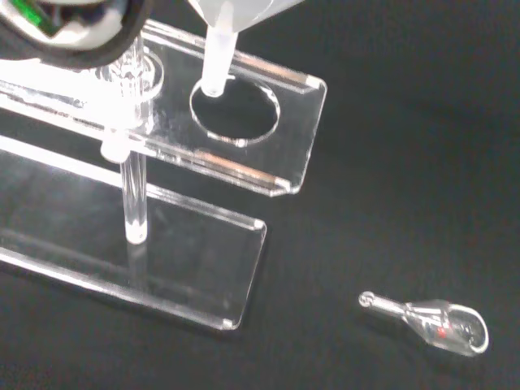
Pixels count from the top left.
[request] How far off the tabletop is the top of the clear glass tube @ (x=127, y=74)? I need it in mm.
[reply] 197
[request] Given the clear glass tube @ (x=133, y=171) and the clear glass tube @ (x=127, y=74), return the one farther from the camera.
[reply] clear glass tube @ (x=133, y=171)
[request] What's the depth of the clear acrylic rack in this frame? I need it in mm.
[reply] 403
